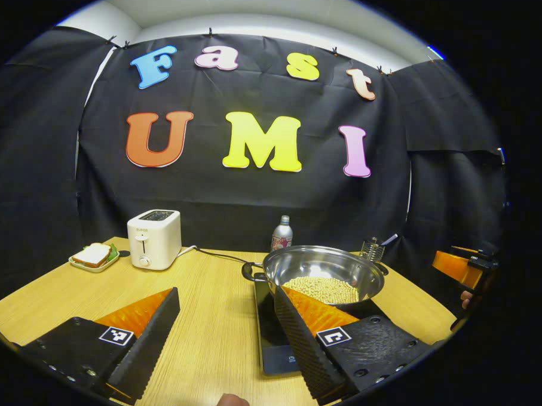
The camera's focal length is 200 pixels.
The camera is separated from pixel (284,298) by 12.3 cm.
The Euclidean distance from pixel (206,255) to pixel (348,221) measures 68.0 cm.
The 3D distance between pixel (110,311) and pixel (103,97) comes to 105.7 cm.
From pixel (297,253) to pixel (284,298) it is 29.7 cm.
